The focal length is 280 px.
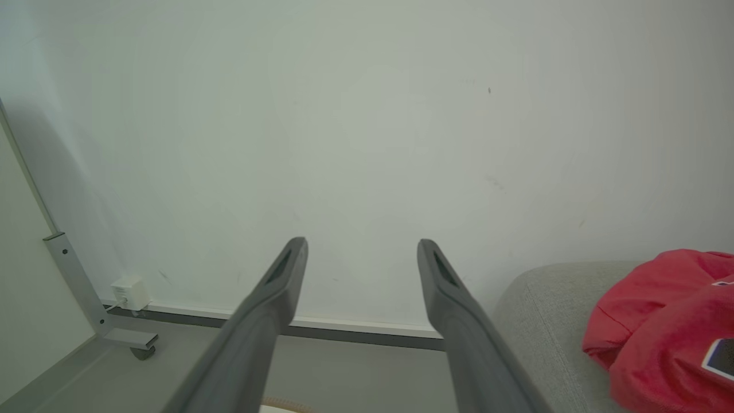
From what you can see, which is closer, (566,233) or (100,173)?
(566,233)

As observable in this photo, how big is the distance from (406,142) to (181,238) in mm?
648

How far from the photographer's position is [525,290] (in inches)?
16.14

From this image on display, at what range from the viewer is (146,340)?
72.9 centimetres

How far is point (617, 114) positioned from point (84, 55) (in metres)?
1.081

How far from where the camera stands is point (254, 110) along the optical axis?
1.873 ft

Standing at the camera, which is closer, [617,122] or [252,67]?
[617,122]

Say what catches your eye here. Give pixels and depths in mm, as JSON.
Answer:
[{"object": "clothing", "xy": [665, 322], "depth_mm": 203}, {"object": "seat", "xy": [545, 310], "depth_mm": 356}]

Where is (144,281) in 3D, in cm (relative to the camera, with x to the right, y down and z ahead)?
(-68.9, 17.1, 86.1)

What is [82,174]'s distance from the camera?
0.745 m

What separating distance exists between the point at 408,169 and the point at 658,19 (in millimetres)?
432

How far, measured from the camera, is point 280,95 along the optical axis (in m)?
0.547

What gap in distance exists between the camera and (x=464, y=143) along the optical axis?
0.507m

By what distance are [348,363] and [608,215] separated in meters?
0.640

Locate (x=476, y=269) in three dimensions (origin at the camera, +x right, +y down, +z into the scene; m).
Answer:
(0.238, 0.092, 0.603)

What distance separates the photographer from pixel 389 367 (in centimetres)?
67.9

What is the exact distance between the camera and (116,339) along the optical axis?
2.452ft

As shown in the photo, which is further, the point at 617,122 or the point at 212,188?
the point at 212,188
